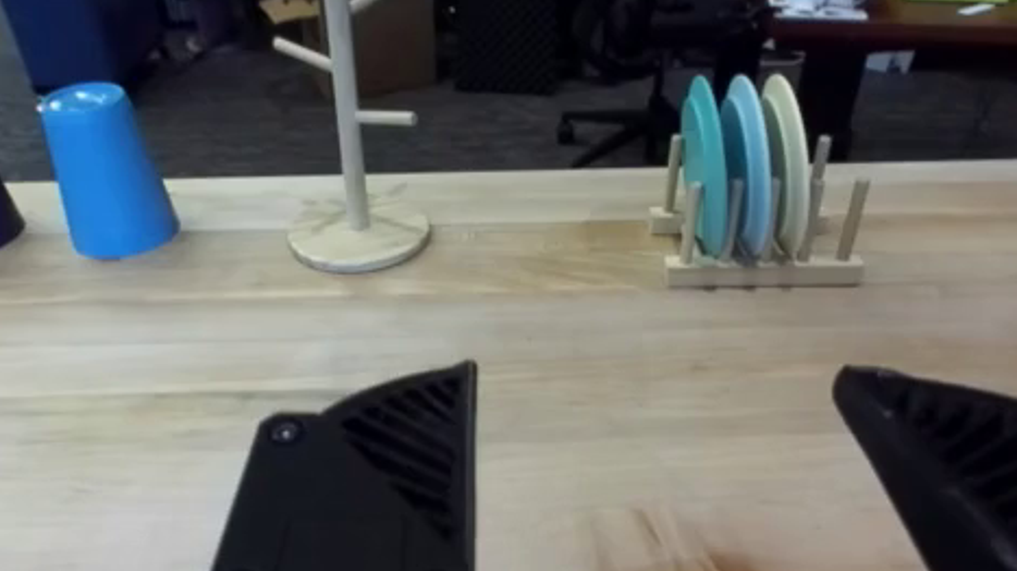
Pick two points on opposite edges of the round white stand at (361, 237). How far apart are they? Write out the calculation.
True span ≈ 9.8 cm
Edges: (291, 246), (429, 229)
Span in the image = √((429 − 291)² + (246 − 229)²) = 139 px
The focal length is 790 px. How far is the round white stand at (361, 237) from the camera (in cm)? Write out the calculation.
Distance from the camera = focal length × true span / span in the image = 790 × 9.8 / 139 = 55.7 cm
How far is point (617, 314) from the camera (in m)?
0.498
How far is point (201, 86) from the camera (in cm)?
335.2
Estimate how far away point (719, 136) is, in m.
0.463
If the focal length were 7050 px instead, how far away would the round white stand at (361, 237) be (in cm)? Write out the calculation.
Distance from the camera = focal length × true span / span in the image = 7050 × 9.8 / 139 = 497.1 cm
